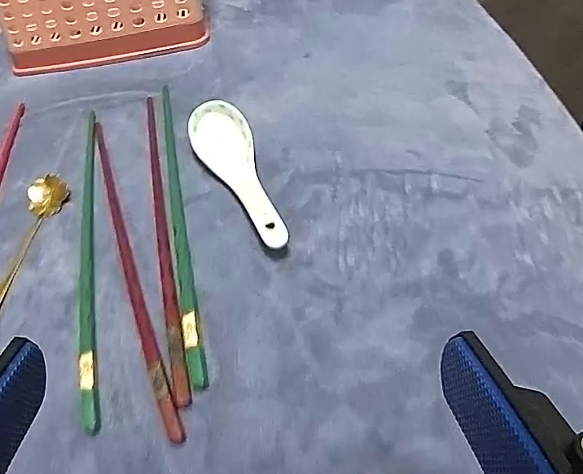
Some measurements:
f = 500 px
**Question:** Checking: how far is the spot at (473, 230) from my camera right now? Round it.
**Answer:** Approximately 11 inches.

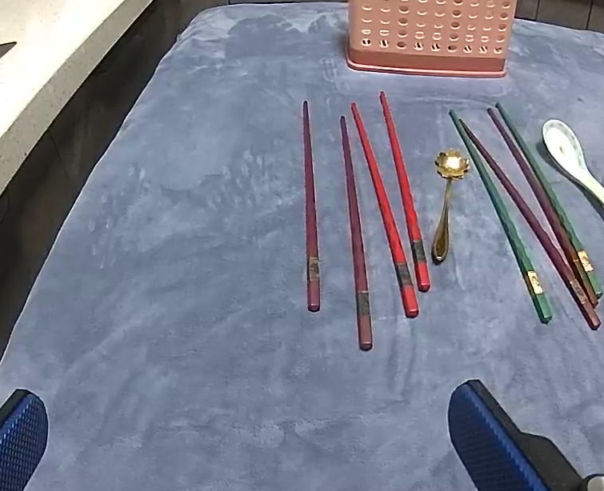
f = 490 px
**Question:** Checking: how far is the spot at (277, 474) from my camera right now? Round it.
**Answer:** Approximately 10 inches.

